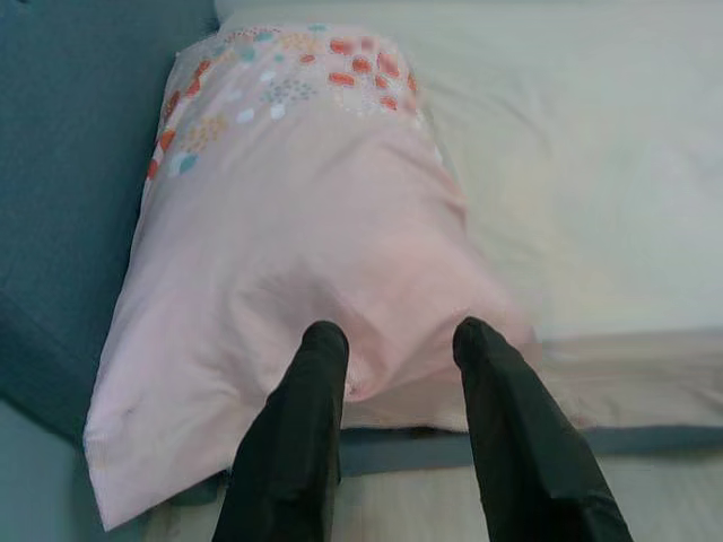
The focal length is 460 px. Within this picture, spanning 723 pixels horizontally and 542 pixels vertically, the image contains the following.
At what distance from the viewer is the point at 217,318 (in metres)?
0.349

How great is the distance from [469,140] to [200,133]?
0.398 metres

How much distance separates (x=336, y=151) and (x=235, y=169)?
0.304 ft

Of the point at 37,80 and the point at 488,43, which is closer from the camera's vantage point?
the point at 37,80

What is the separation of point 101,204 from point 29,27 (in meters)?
0.155

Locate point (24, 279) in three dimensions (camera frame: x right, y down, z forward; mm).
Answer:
(-255, 7, 345)

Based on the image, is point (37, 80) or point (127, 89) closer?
point (37, 80)

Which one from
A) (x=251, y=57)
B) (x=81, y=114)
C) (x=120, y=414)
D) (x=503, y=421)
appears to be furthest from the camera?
(x=251, y=57)

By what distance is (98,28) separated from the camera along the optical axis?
0.473 meters

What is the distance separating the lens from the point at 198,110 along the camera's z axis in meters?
0.508

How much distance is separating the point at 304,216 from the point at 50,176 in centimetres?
21.3

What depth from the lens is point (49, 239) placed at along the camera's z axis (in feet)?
1.226

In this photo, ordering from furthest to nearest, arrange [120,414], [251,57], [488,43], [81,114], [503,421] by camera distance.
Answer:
[488,43] → [251,57] → [81,114] → [120,414] → [503,421]

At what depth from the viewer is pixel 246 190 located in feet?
1.313

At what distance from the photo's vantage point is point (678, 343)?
1.669 ft

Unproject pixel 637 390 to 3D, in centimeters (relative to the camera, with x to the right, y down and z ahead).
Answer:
(33.2, 14.7, 56.1)

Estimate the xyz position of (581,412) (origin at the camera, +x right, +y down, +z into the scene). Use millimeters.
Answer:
(277, 183, 590)

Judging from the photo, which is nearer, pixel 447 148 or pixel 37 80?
pixel 37 80

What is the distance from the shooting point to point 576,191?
63.1 centimetres

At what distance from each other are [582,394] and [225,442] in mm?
425

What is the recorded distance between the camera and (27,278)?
1.139 ft

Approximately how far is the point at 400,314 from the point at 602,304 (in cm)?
29.6

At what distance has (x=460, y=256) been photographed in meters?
0.367
